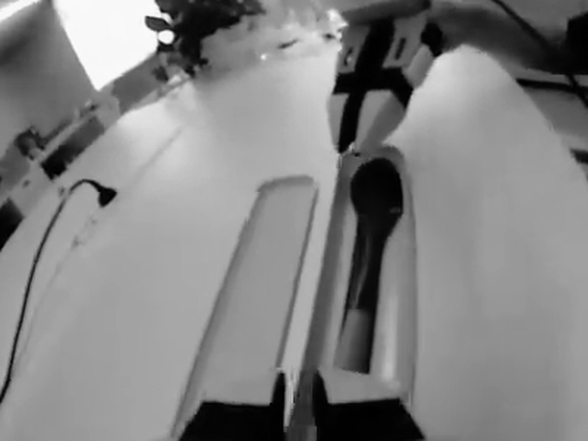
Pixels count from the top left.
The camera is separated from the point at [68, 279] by 306 millimetres.
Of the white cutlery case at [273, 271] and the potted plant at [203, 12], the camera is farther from the potted plant.
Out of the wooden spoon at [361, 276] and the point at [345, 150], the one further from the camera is the point at [345, 150].
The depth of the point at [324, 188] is 260 millimetres.
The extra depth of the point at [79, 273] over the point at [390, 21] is 101 millimetres.
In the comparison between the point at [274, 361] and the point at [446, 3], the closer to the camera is the point at [274, 361].
